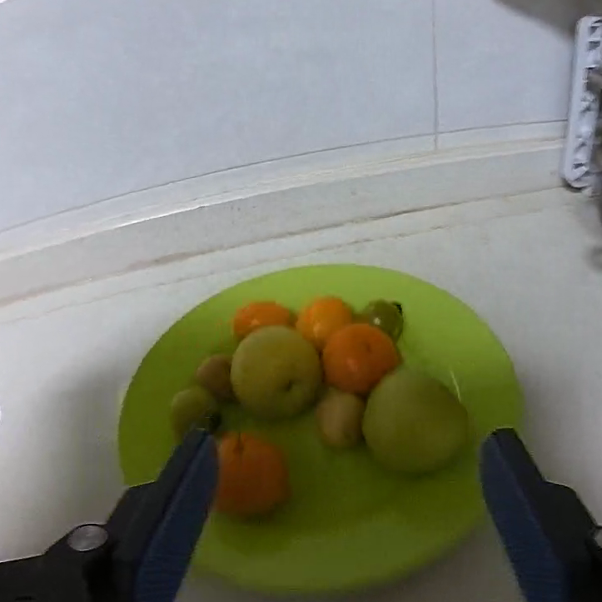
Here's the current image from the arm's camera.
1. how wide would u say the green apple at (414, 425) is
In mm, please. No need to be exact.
47
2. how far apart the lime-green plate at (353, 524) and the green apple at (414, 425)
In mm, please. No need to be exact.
55
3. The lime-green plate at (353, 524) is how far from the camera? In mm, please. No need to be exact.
223
